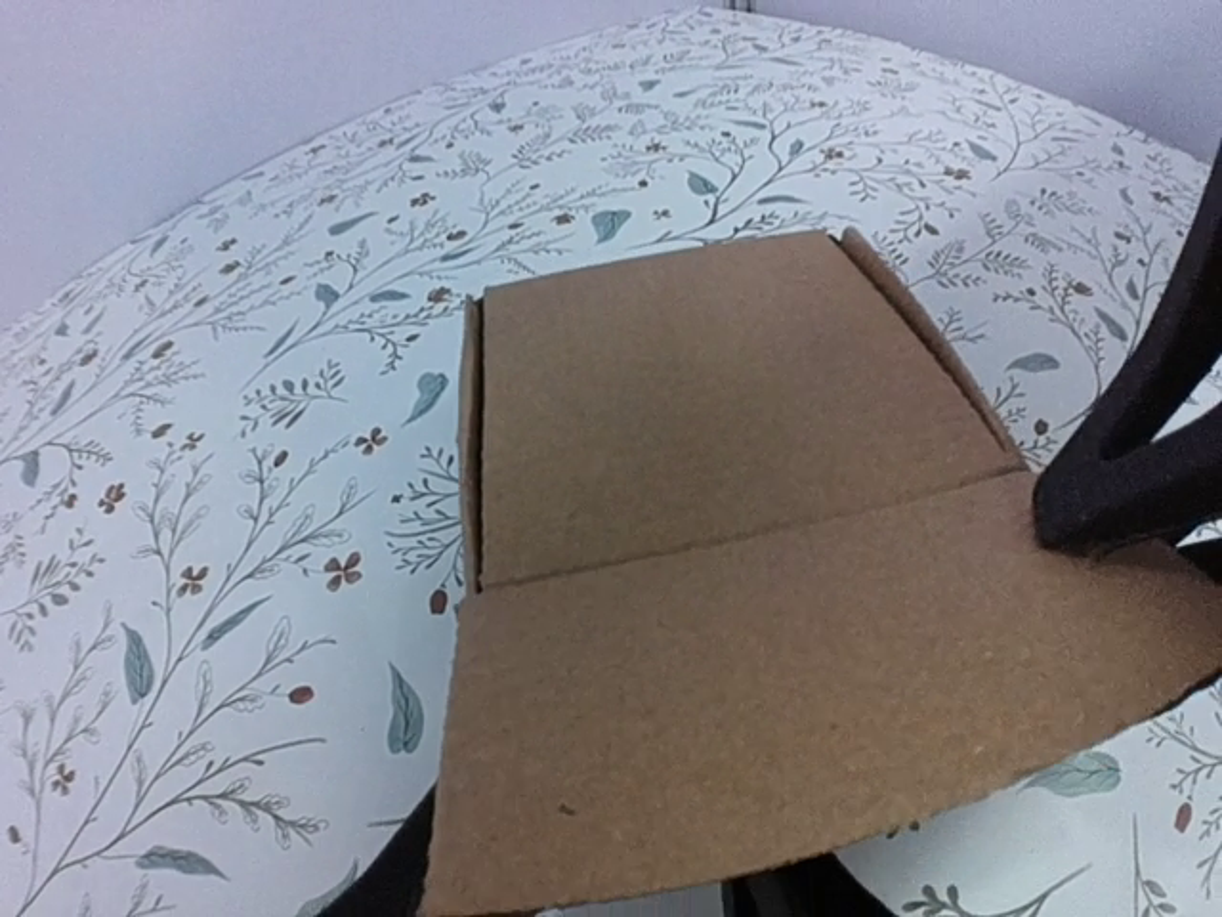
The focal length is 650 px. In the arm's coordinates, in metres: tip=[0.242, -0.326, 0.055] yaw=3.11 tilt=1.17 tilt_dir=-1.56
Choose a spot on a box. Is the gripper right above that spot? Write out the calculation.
Box: at (770, 629)
Where the gripper would land: (607, 784)
Error right in the image: about 0.025 m
Error up in the image: about 0.015 m
Image right, in the arm's axes = (cos(yaw), sin(yaw)) = (cos(3.11), sin(3.11)) = (-1.000, 0.032)
Image up, in the arm's axes = (-sin(yaw), cos(yaw)) = (-0.032, -1.000)
Move = error right * image right + error up * image up = 0.025 * (-1.000, 0.032) + 0.015 * (-0.032, -1.000) = (-0.025, -0.014) m
New position = tip + move = (0.242, -0.326) + (-0.025, -0.014) = (0.217, -0.340) m
Distance to move = sqrt((-0.025)^2 + (-0.014)^2) = 0.029 m
Lined up (within 0.02 m)? 0.029 >= 0.02, so no
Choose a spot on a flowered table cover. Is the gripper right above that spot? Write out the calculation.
Flowered table cover: at (231, 545)
Where the gripper would land: (607, 784)
Error right in the image: about -0.138 m
Error up in the image: about 0.086 m
Image right, in the arm's axes = (cos(yaw), sin(yaw)) = (cos(3.11), sin(3.11)) = (-1.000, 0.032)
Image up, in the arm's axes = (-sin(yaw), cos(yaw)) = (-0.032, -1.000)
Move = error right * image right + error up * image up = -0.138 * (-1.000, 0.032) + 0.086 * (-0.032, -1.000) = (0.135, -0.090) m
New position = tip + move = (0.242, -0.326) + (0.135, -0.090) = (0.377, -0.416) m
Distance to move = sqrt(0.135^2 + (-0.090)^2) = 0.162 m
Lined up (within 0.02 m)? 0.162 >= 0.02, so no
